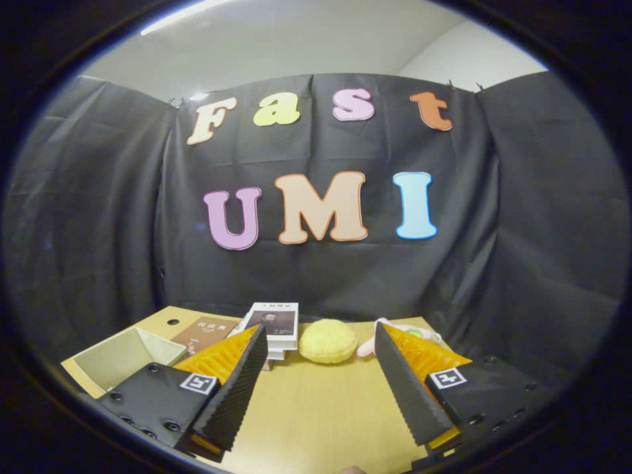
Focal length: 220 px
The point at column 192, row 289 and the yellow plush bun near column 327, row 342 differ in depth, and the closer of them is the yellow plush bun near column 327, row 342.
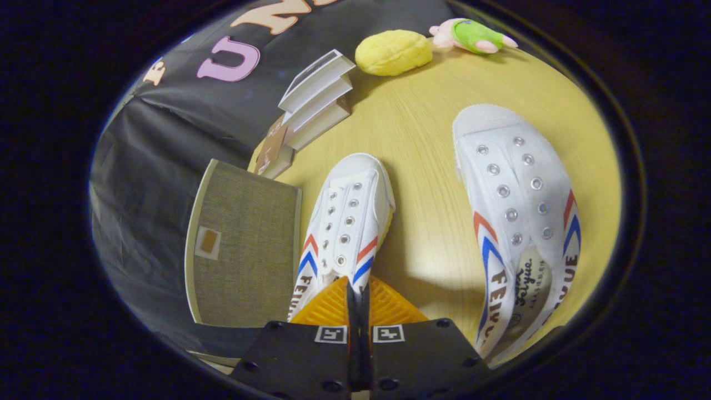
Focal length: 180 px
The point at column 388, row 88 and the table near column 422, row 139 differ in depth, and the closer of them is the table near column 422, row 139.
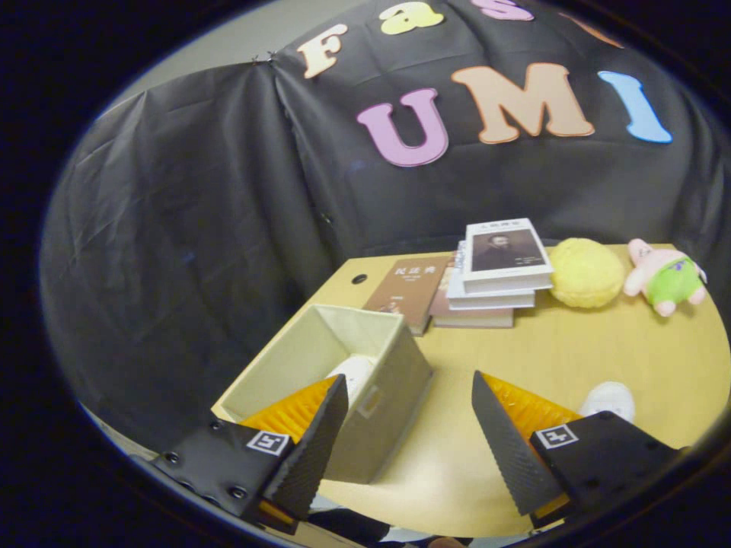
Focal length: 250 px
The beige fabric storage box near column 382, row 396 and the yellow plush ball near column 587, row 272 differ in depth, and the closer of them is the beige fabric storage box.
